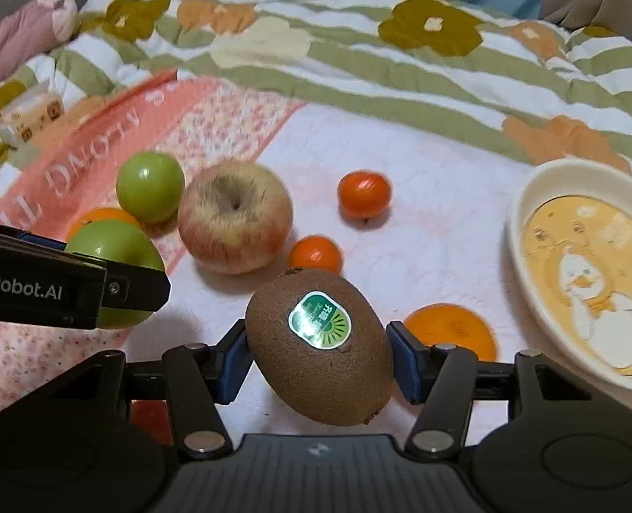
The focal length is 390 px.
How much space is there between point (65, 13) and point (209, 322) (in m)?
0.997

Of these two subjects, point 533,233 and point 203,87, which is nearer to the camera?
point 533,233

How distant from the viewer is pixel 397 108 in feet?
2.138

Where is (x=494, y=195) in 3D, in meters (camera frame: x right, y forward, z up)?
(0.145, 0.291, 0.049)

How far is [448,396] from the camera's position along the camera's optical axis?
0.073m

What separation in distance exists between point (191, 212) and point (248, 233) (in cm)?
3.7

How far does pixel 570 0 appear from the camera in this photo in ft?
2.651

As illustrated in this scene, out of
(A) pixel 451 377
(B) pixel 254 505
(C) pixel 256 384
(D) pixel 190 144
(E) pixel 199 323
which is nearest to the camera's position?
(B) pixel 254 505

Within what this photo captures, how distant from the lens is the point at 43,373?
0.215 meters

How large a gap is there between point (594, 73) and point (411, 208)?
941 millimetres

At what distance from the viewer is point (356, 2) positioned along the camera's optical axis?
0.886 meters

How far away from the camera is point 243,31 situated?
0.844 metres

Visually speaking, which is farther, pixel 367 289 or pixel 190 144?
pixel 190 144

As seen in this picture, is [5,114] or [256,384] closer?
[256,384]

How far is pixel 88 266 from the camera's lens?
0.303 ft

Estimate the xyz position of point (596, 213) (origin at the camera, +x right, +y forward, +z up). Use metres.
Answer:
(0.240, 0.269, 0.034)

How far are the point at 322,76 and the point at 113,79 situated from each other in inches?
20.25

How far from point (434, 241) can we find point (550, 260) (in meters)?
0.091

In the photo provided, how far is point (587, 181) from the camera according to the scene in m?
0.272

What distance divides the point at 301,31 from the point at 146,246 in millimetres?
836

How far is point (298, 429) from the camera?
0.200m

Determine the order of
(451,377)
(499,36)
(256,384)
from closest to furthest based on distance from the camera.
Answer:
(451,377), (256,384), (499,36)

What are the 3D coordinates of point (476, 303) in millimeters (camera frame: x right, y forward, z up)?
(104, 238, -31)
